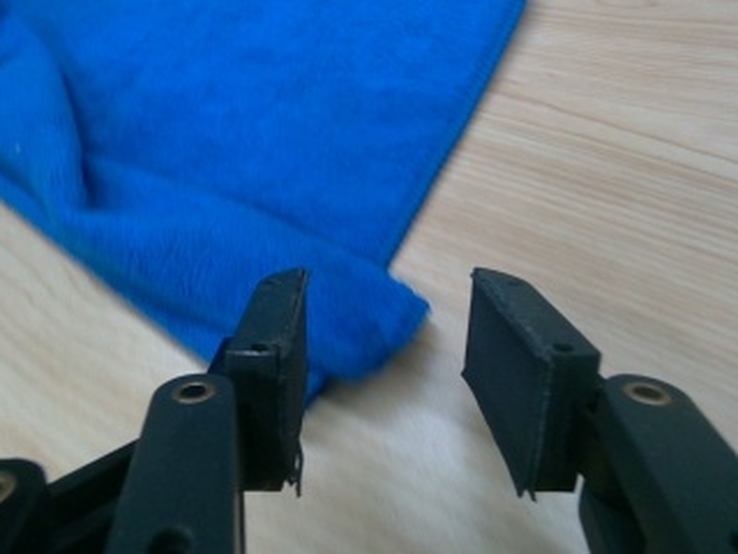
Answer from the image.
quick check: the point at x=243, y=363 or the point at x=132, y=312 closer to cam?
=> point at x=243, y=363
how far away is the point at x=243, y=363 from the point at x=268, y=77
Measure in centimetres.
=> 16.6
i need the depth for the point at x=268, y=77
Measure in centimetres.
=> 20.5
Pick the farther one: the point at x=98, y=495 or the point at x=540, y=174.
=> point at x=540, y=174
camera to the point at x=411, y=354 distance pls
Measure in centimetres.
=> 13.5
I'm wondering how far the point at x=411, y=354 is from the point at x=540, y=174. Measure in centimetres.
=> 7.2
